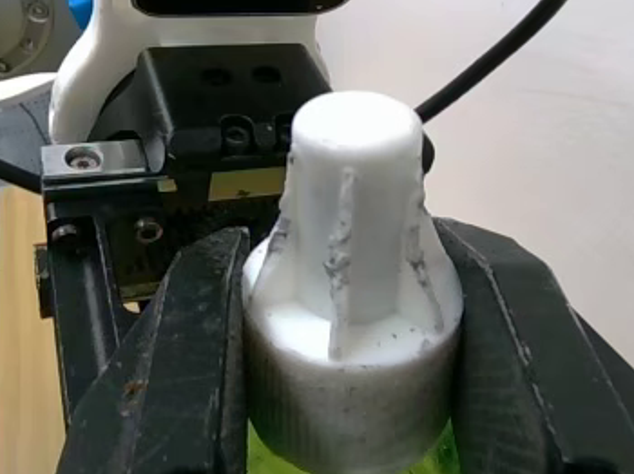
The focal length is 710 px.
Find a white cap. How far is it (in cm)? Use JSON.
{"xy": [354, 299], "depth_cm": 7.4}
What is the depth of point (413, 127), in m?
0.07
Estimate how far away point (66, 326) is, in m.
0.12
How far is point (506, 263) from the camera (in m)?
0.08
